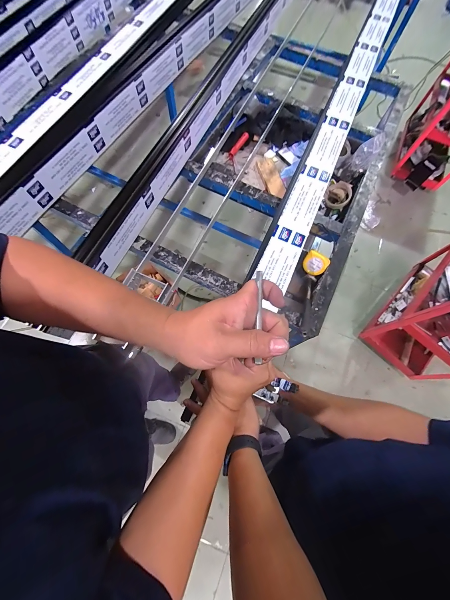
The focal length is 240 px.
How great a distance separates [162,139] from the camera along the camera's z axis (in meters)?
0.699

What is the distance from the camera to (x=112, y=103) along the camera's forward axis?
29.61 inches

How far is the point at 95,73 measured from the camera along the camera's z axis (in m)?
0.880

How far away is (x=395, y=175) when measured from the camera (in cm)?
189.4

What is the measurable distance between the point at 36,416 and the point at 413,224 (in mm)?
2394

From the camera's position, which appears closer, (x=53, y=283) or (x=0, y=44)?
(x=53, y=283)

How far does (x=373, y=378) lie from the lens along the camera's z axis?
1482 millimetres

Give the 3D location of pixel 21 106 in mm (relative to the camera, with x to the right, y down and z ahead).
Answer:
(-738, -700, 857)

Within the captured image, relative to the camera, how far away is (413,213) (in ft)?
6.131

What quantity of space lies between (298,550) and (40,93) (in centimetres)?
141.8

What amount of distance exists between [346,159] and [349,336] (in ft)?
3.315

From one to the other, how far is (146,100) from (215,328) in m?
1.039

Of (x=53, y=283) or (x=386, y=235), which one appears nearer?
(x=53, y=283)

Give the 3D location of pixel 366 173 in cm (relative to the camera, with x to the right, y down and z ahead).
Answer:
(50.0, -44.9, 83.6)

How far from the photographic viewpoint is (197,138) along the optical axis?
823mm

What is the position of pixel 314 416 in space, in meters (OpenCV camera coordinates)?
(0.204, 0.265, 0.539)

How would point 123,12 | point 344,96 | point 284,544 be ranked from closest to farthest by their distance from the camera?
point 284,544, point 344,96, point 123,12

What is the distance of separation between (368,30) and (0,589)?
182.1 cm

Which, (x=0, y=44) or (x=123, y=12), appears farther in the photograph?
(x=123, y=12)

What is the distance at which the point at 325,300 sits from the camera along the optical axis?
0.662 meters

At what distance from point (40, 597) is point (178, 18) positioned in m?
1.769

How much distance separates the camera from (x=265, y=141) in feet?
3.137

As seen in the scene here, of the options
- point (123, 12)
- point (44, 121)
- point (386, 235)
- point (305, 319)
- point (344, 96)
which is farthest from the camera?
point (386, 235)
